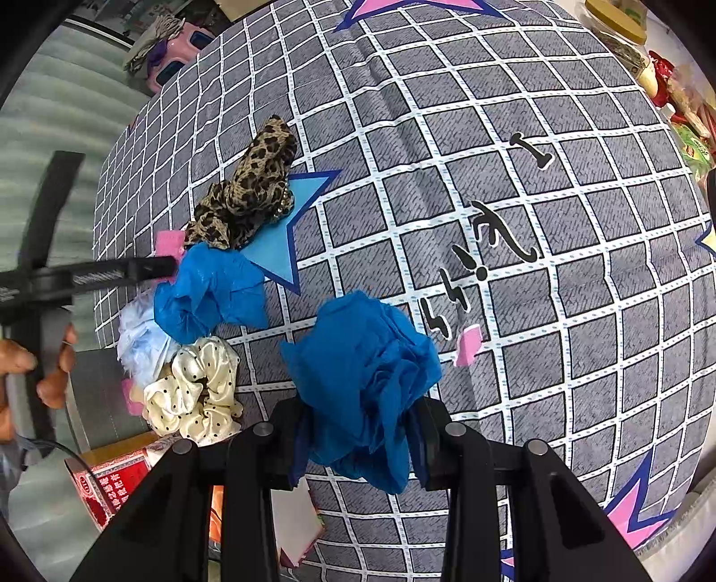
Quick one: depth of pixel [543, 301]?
about 13.3 cm
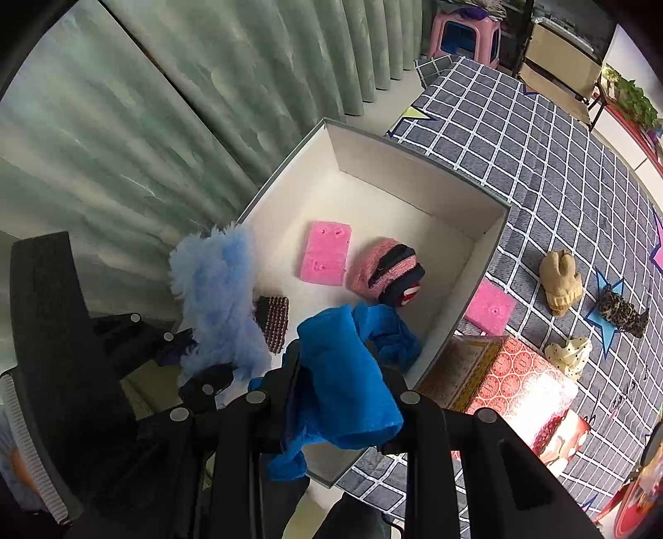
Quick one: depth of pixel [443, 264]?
about 26.8 cm
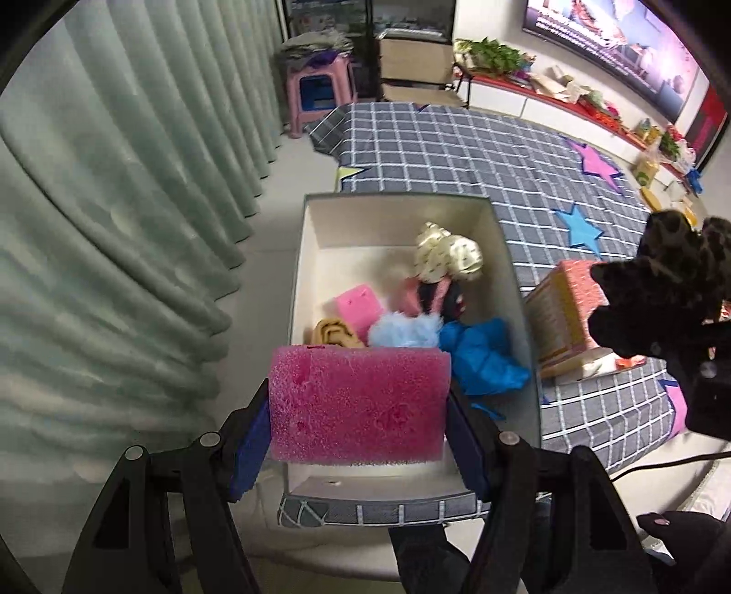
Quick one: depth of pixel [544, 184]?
about 41.0 cm
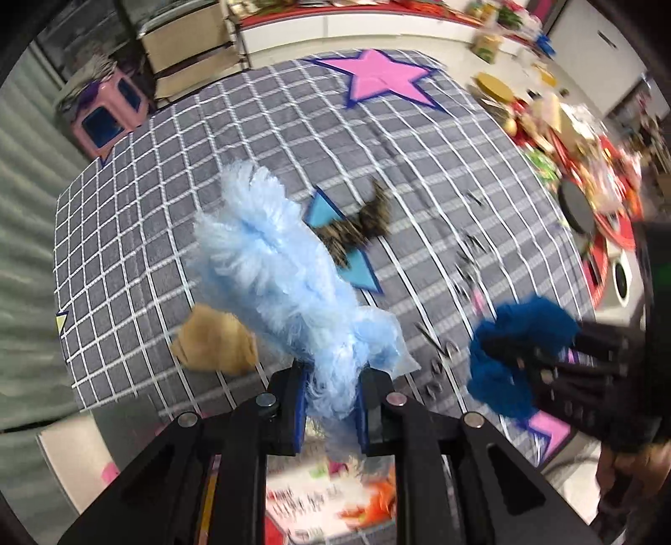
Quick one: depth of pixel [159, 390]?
about 22.7 cm
